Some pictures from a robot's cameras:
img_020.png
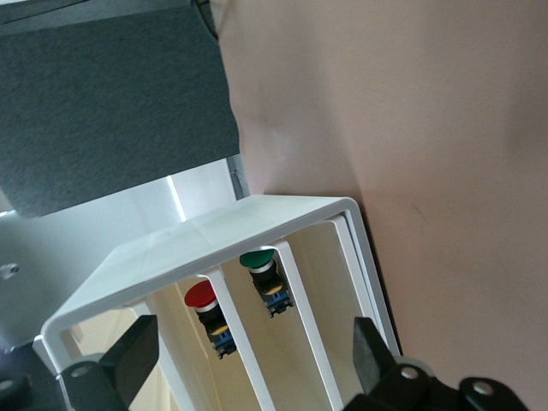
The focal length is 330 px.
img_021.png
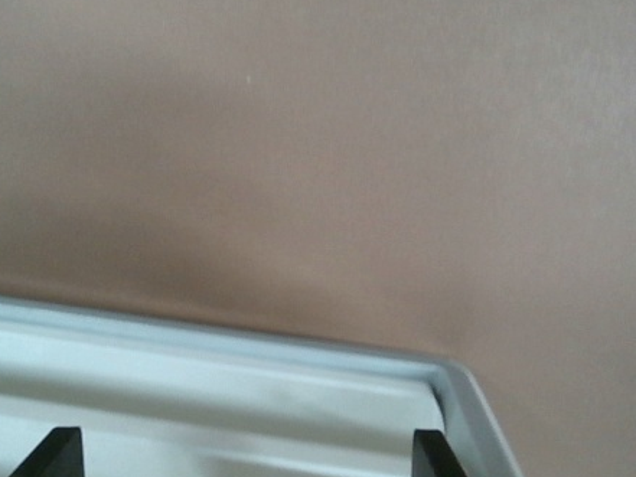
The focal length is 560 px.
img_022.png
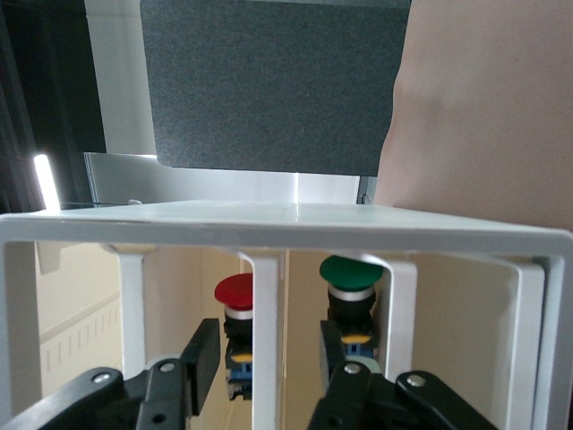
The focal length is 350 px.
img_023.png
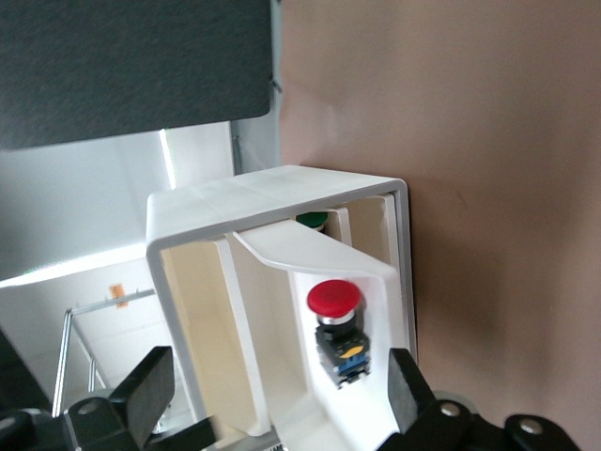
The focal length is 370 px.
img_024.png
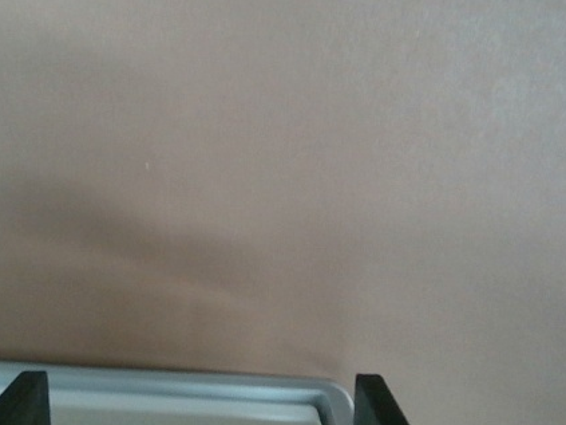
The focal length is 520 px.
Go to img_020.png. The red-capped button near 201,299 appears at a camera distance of 333 millimeters.
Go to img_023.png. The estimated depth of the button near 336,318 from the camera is 259 millimeters.
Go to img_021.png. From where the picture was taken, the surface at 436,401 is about 243 millimeters away.
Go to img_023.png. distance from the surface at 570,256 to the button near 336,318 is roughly 182 millimeters
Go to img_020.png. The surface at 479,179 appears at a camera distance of 199 millimeters.
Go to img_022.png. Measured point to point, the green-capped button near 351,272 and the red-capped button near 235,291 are 73 millimeters apart.
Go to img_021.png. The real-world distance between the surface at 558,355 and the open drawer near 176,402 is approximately 175 millimeters.
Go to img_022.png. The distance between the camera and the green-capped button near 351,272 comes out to 204 millimeters.
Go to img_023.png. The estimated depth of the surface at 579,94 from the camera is 241 millimeters.
